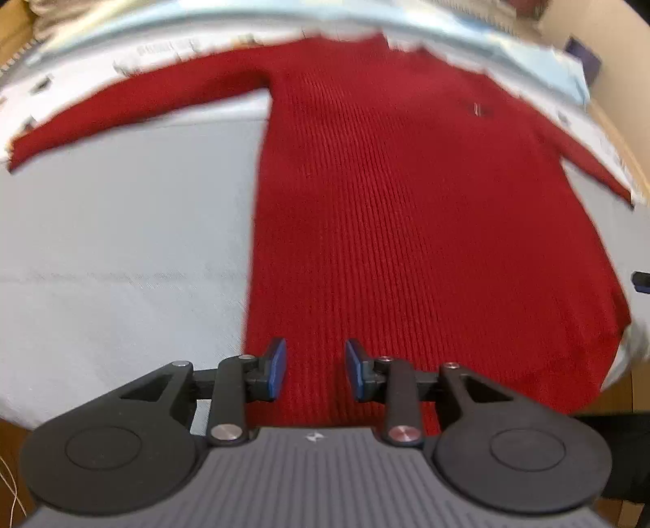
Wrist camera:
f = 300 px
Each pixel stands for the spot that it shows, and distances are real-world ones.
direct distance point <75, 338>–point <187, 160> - 19 cm.
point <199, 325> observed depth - 20 cm.
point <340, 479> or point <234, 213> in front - Point <340, 479>.
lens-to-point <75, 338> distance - 18 cm.
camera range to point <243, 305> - 21 cm.
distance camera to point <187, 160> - 26 cm.
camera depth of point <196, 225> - 23 cm.
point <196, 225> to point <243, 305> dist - 8 cm.
